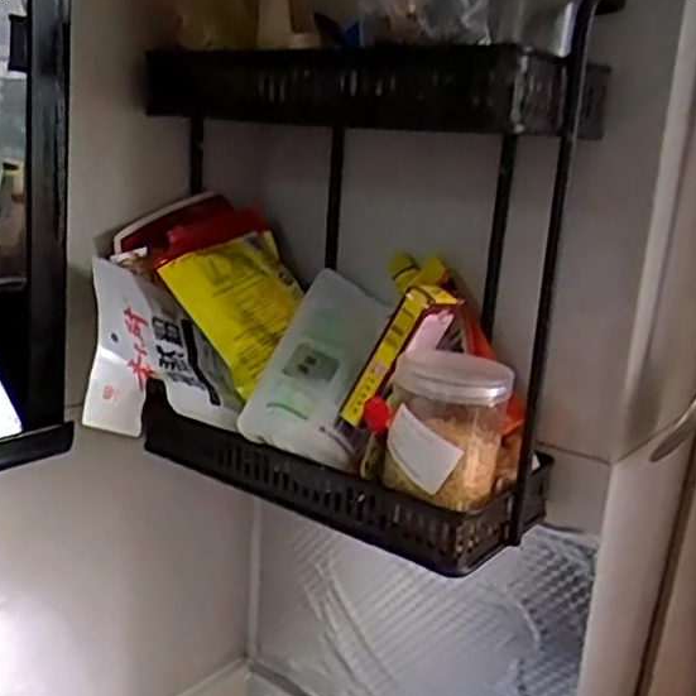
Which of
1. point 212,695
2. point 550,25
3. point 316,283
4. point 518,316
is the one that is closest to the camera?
point 550,25

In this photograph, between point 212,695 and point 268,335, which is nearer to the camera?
point 268,335

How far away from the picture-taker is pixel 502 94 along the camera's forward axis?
52.8cm

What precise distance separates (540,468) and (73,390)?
0.408 m

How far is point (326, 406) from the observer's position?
0.719 metres

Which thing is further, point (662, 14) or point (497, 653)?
point (497, 653)

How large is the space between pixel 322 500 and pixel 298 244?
1.030 ft

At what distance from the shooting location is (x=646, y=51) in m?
0.624

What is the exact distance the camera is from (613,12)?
2.053 feet

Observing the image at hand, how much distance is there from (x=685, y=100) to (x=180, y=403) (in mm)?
466

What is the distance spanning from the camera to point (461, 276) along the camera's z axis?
767mm

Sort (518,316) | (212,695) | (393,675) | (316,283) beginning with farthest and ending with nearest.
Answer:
(212,695) > (393,675) > (316,283) > (518,316)

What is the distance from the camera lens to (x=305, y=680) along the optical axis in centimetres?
99.4

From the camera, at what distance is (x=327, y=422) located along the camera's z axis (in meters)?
0.708

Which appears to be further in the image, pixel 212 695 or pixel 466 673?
pixel 212 695

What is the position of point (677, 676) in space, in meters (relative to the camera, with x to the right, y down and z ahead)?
(0.383, 0.382, 0.959)

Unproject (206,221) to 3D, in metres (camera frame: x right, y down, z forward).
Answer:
(-0.136, -0.121, 0.793)

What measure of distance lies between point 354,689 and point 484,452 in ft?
1.499

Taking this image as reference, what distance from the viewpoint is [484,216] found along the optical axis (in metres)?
0.748

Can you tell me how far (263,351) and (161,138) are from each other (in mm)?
230

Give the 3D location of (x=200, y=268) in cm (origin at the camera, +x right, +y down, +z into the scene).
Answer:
(-13.5, -7.3, 75.2)

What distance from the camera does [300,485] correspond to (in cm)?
70.5

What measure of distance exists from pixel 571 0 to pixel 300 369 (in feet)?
1.197
